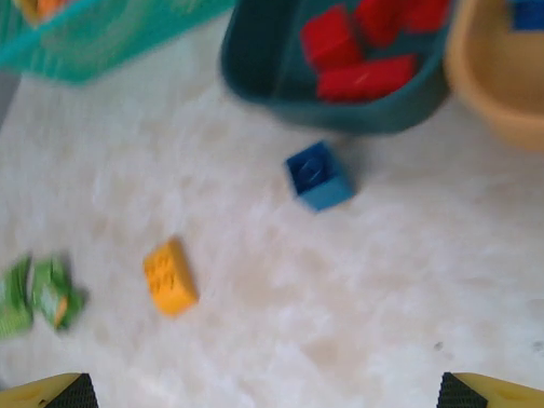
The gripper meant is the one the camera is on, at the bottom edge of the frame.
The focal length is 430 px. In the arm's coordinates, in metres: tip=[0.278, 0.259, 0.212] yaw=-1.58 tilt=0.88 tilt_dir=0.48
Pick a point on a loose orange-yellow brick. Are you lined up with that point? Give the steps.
Loose orange-yellow brick: at (168, 277)
Spot straight below the gripper: (429, 374)
Offset right in the image ≈ -0.193 m
Offset up in the image ≈ 0.075 m
Image right, in the arm's axes = (cos(yaw), sin(yaw)) = (cos(-1.58), sin(-1.58)) = (-0.009, -1.000)
Image up, in the arm's axes = (-sin(yaw), cos(yaw)) = (1.000, -0.009)
Move = offset right * image right + offset up * image up = -0.193 * (-0.009, -1.000) + 0.075 * (1.000, -0.009) = (0.077, 0.192) m
New position = tip + move = (0.278, 0.259) + (0.077, 0.192) = (0.355, 0.451) m
Distance to move = sqrt(0.077^2 + 0.192^2) = 0.207 m
Lined up (within 0.02 m)? 0.207 >= 0.02, so no
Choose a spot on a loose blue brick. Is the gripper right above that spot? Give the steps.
Loose blue brick: at (318, 177)
Spot straight below the gripper: (429, 374)
Offset right in the image ≈ -0.050 m
Offset up in the image ≈ 0.127 m
Image right, in the arm's axes = (cos(yaw), sin(yaw)) = (cos(-1.58), sin(-1.58)) = (-0.009, -1.000)
Image up, in the arm's axes = (-sin(yaw), cos(yaw)) = (1.000, -0.009)
Move = offset right * image right + offset up * image up = -0.050 * (-0.009, -1.000) + 0.127 * (1.000, -0.009) = (0.127, 0.049) m
New position = tip + move = (0.278, 0.259) + (0.127, 0.049) = (0.405, 0.308) m
Distance to move = sqrt(0.127^2 + 0.049^2) = 0.136 m
Lined up (within 0.02 m)? 0.136 >= 0.02, so no
